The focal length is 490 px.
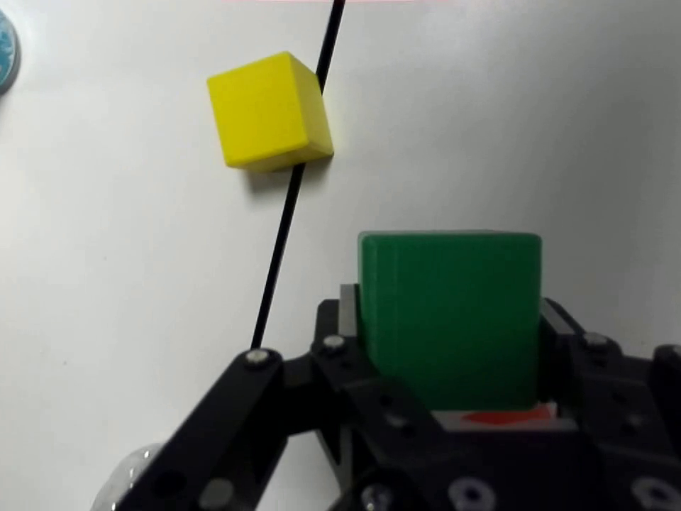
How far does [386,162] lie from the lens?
0.290 m

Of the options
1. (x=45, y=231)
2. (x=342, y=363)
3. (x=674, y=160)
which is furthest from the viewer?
(x=45, y=231)

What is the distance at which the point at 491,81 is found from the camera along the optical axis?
271 millimetres

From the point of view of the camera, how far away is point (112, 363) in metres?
0.353

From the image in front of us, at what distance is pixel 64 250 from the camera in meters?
0.351

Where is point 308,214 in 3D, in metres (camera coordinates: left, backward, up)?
(0.020, -0.304, 0.026)

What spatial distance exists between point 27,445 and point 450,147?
38.7 cm

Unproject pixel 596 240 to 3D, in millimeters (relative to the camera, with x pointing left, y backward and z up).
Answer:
(-142, -269, 8)

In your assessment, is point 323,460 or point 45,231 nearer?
point 323,460

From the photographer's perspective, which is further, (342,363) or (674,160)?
(674,160)

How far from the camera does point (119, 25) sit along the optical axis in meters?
0.320

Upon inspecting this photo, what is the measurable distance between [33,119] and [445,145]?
0.941ft

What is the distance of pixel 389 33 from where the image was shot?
28.0 centimetres

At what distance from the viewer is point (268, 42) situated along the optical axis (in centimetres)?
29.8

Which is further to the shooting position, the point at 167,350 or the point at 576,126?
the point at 167,350

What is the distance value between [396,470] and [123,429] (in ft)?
1.116

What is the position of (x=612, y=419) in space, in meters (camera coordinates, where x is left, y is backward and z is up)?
(-0.050, -0.089, -0.030)

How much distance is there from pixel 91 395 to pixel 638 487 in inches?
14.77

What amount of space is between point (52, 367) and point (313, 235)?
0.230 meters

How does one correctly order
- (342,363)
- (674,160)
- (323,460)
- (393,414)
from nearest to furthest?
(393,414) < (342,363) < (674,160) < (323,460)

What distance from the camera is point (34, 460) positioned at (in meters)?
0.381

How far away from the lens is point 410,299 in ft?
0.444

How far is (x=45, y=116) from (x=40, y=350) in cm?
17.3
